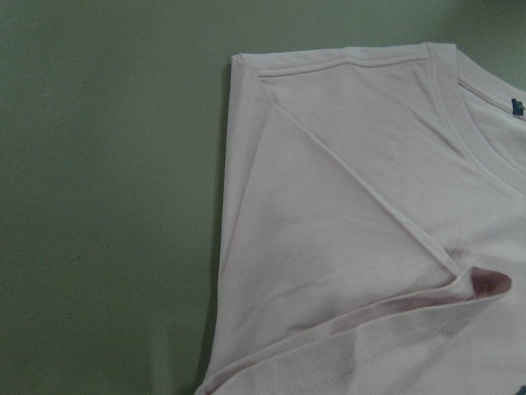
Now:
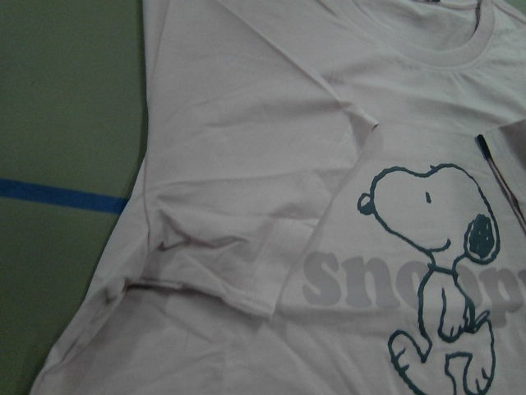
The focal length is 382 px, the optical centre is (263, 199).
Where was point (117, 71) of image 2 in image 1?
[181, 240]
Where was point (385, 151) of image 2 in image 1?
[525, 358]
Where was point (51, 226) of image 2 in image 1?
out of view
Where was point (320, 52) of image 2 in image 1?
[442, 209]
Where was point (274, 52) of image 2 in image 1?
[382, 210]
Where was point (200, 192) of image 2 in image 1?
out of view
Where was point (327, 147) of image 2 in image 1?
[449, 354]
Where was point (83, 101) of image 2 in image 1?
[134, 286]
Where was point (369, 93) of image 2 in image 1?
[504, 268]
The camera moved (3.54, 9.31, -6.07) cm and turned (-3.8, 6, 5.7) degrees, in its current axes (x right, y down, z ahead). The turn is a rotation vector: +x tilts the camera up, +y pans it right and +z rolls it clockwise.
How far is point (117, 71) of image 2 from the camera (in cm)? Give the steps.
Same point in image 1: (181, 240)
Lens distortion: small
Corrected for the turn = (181, 240) rotated by (3.8, -6, -5.7) degrees = (142, 225)
Shift in y = 225 - 71 = 154 px
Pixels from centre = 225 - 199 = 26 px
Depth = (focal length * move down - pixels from centre * move ahead) / shift = (382 * 9.31 - 26 * (-6.07)) / 154 = (3556.42 - (-157.82)) / 154 = 3714.24 / 154 = 24.1 cm
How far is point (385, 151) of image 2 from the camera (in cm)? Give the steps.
Same point in image 1: (525, 358)
Lens distortion: small
Corrected for the turn = (525, 358) rotated by (3.8, -6, -5.7) degrees = (477, 298)
Shift in y = 298 - 151 = 147 px
Pixels from centre = 298 - 199 = 99 px
Depth = (focal length * move down - pixels from centre * move ahead) / shift = (382 * 9.31 - 99 * (-6.07)) / 147 = (3556.42 - (-600.93)) / 147 = 4157.35 / 147 = 28.3 cm
